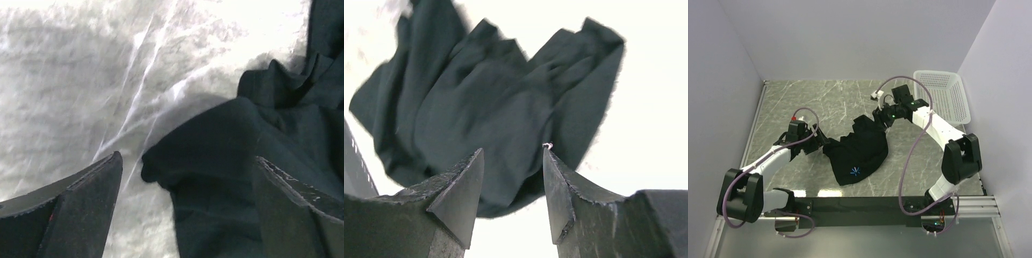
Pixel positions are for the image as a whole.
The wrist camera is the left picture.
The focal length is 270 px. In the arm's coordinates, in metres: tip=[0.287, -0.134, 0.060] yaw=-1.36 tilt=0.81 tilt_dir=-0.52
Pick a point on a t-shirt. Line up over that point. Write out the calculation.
T-shirt: pixel (218, 189)
Going straight down, the gripper lands at: (147, 136)
Gap right in the image ≈ 0.026 m
Gap up in the image ≈ -0.029 m
Image right, in the arm's axes = (cos(yaw), sin(yaw)) = (cos(-1.36), sin(-1.36)) = (0.209, -0.978)
Image up, in the arm's axes = (-sin(yaw), cos(yaw)) = (0.978, 0.209)
Move = gap right × image right + gap up × image up = 0.026 × (0.209, -0.978) + (-0.029) × (0.978, 0.209) = (-0.023, -0.031) m
Target = tip + move = (0.287, -0.134) + (-0.023, -0.031) = (0.264, -0.165) m
Length of the move = √((-0.023)² + (-0.031)²) = 0.039 m
Already lined up (within 0.02 m)? 0.039 ≥ 0.02, so no
